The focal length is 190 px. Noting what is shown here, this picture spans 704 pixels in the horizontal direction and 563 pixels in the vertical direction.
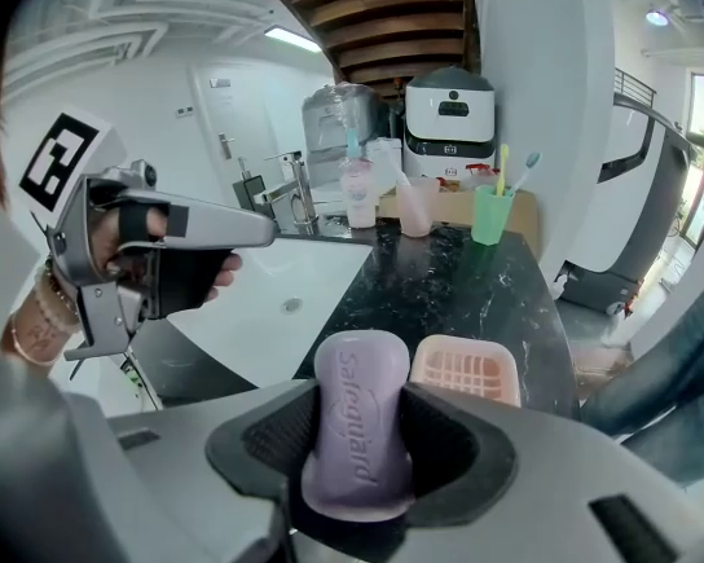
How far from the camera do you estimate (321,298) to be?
0.446 m

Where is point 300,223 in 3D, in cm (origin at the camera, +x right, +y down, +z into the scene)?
(-13.1, -14.9, 48.5)

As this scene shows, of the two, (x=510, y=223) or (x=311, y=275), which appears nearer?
(x=311, y=275)

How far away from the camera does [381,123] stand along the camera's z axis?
125.4 cm

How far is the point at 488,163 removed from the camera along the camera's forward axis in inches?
35.51

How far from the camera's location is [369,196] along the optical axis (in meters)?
0.367

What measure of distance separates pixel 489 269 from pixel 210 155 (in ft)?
9.322

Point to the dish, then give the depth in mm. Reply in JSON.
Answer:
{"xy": [467, 368], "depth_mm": 142}

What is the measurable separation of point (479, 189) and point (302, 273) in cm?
43.0

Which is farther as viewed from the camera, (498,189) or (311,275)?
(311,275)

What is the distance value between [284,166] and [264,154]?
2.851 m

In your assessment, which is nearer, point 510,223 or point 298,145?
point 510,223

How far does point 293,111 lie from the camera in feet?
8.662

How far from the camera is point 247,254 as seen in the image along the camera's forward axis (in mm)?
559

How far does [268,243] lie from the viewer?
0.144 meters

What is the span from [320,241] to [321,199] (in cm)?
86.1

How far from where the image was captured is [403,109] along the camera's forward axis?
1.538 meters

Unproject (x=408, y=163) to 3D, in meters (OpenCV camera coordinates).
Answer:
(0.338, -0.732, 1.075)
